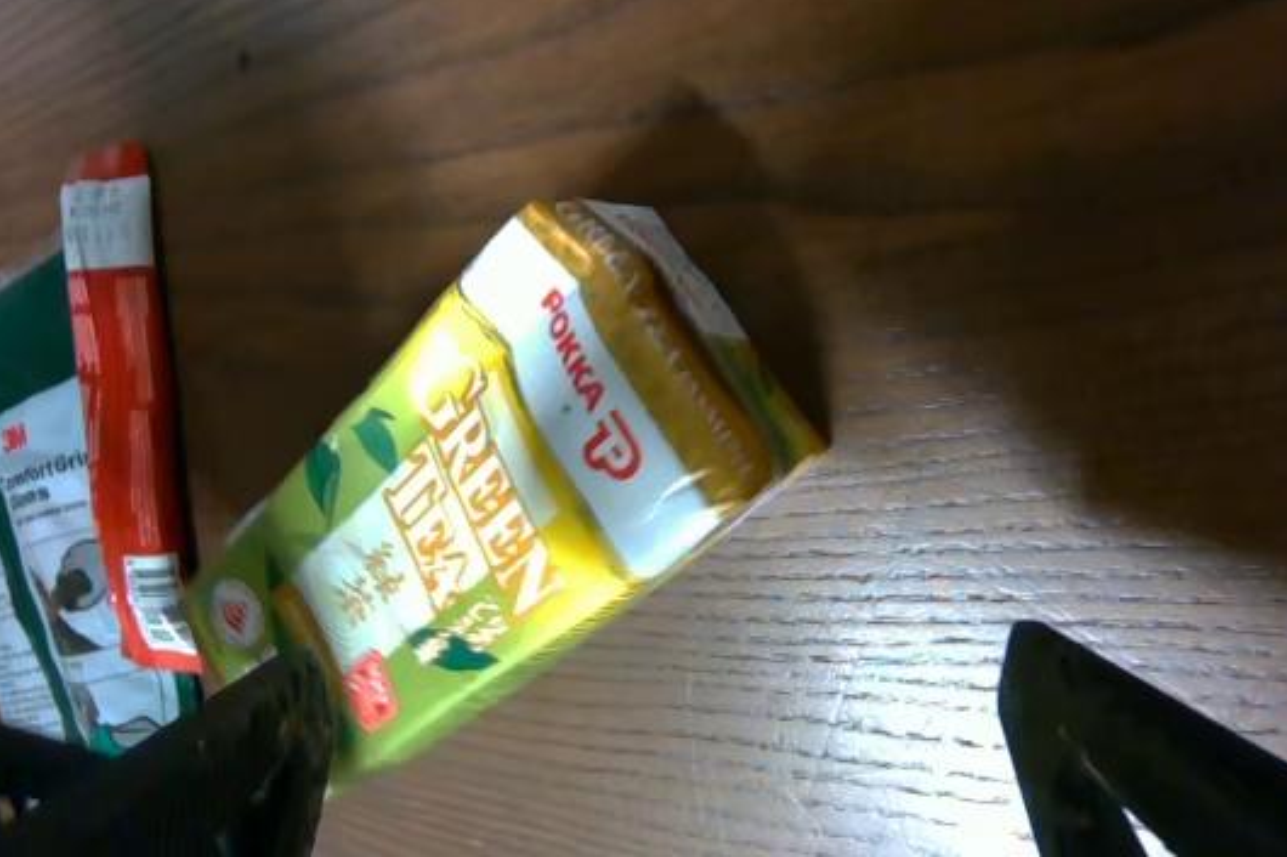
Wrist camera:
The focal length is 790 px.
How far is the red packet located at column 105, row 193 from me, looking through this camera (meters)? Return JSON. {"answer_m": 0.219}
